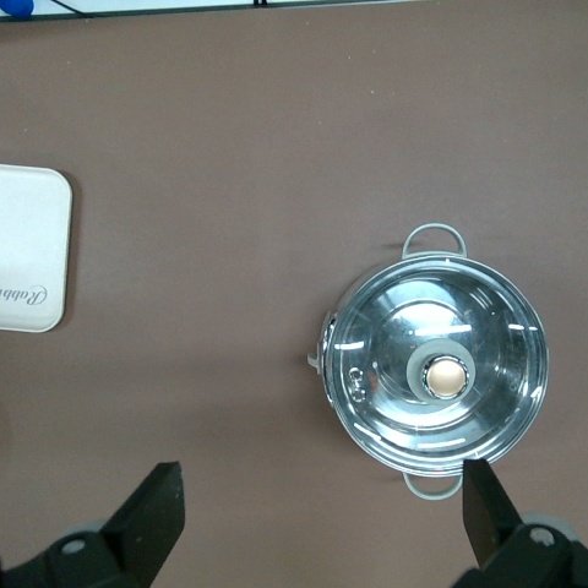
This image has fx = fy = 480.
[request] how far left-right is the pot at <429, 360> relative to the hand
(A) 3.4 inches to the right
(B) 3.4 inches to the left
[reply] A
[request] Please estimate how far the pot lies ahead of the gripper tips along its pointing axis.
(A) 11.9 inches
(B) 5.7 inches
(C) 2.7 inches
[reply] A
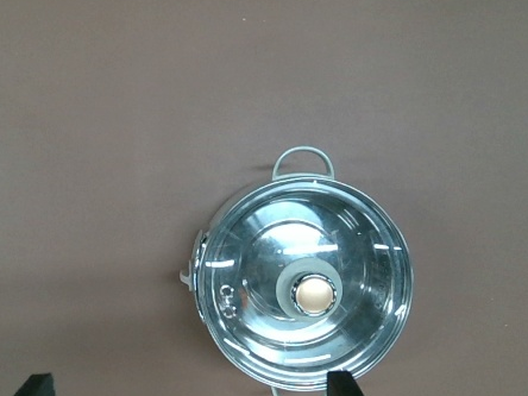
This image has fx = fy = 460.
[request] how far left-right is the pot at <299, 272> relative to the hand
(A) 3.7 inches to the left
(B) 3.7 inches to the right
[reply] B
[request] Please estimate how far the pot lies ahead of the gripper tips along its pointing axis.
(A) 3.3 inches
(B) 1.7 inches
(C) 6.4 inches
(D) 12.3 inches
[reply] D
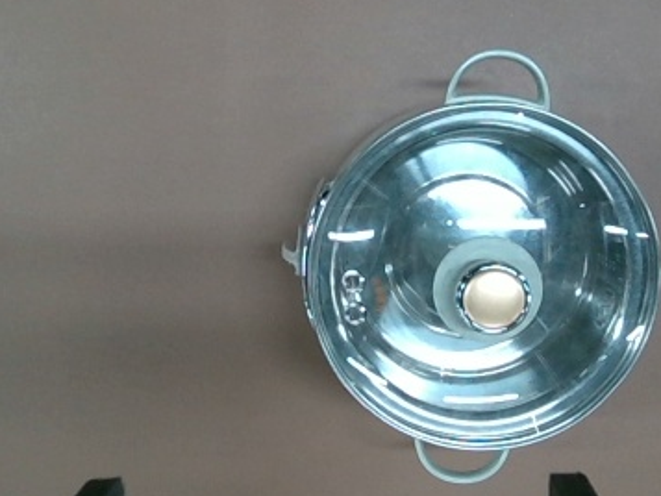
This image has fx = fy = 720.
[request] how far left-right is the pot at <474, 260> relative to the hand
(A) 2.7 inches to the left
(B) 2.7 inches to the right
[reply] B
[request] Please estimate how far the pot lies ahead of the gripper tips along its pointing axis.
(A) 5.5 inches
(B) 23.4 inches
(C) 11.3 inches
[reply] C
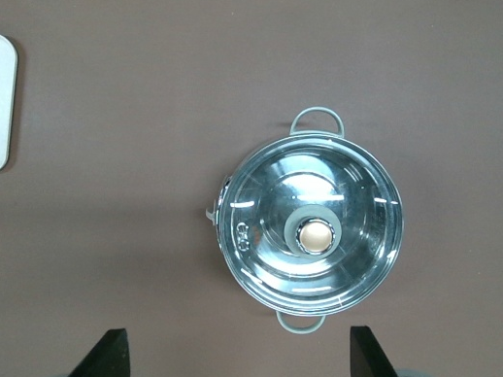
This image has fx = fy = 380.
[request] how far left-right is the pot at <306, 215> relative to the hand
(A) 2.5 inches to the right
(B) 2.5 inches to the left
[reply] A
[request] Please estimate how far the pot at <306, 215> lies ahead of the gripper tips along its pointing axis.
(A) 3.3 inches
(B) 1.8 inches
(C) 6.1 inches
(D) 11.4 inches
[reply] D
